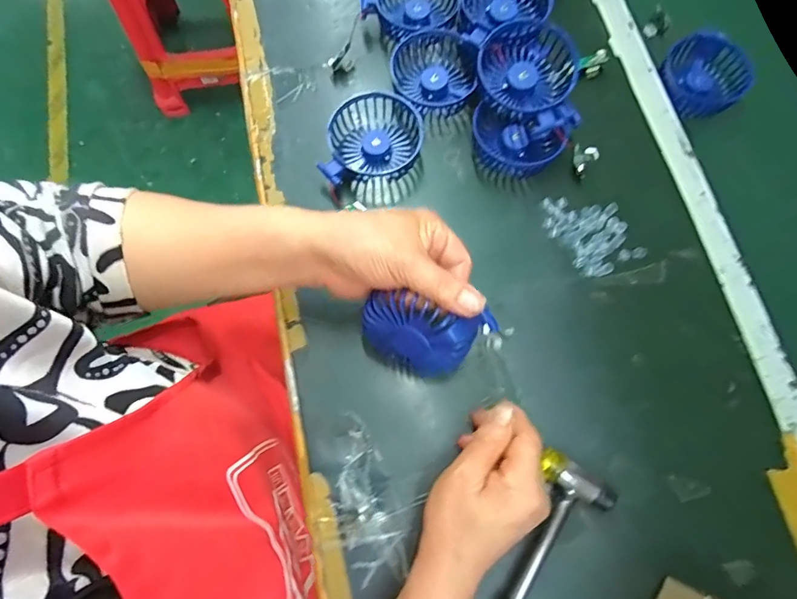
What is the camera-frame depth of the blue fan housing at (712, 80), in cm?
48.2
